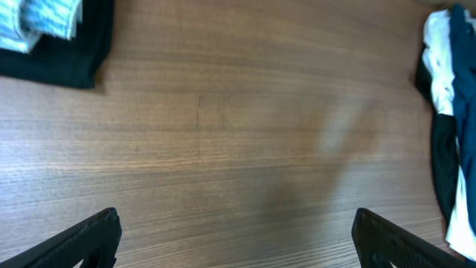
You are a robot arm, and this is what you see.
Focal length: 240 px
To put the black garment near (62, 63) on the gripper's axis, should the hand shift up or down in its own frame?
Shift up.
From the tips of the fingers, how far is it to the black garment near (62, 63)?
Around 0.266 m, I'd say.
